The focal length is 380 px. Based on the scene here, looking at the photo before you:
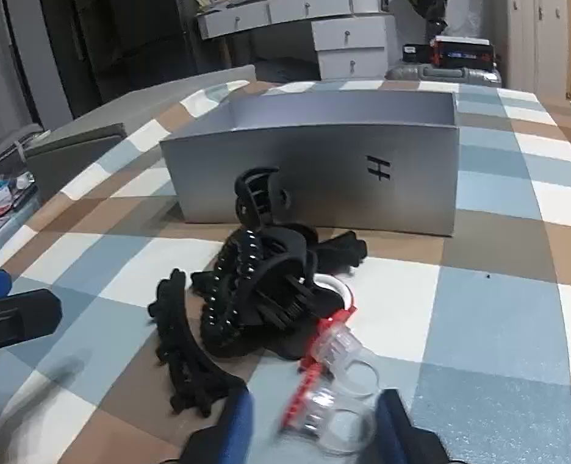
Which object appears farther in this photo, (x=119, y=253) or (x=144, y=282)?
(x=119, y=253)

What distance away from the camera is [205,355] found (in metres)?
0.14

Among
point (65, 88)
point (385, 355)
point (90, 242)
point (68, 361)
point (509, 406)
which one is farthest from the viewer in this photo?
point (65, 88)

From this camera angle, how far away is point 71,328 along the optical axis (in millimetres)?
192

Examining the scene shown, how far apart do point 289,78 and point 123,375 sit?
2063 mm

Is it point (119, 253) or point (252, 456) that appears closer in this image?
point (252, 456)

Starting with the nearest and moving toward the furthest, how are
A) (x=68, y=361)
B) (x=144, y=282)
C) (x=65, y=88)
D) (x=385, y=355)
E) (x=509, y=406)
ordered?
(x=509, y=406)
(x=385, y=355)
(x=68, y=361)
(x=144, y=282)
(x=65, y=88)

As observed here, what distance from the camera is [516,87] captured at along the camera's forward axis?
1.33 metres

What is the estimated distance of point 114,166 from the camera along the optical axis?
448 mm

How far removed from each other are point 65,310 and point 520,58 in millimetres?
1742

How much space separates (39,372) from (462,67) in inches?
61.21

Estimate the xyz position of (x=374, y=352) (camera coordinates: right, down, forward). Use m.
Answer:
(0.036, 0.048, 0.141)

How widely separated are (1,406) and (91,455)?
8.3 cm

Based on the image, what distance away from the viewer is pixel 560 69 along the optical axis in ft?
3.94

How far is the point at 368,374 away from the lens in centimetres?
13.2

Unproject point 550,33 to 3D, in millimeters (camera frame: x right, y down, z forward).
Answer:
(1063, -912, 1137)

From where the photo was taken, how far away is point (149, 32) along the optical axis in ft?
6.21

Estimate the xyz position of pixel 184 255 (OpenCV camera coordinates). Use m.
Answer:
(-0.063, 0.014, 0.231)

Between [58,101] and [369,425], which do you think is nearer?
[369,425]

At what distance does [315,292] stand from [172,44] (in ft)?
7.13

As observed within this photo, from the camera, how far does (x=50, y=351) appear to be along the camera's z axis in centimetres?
17.9

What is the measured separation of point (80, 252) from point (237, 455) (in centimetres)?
24.6

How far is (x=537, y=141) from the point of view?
1.024ft
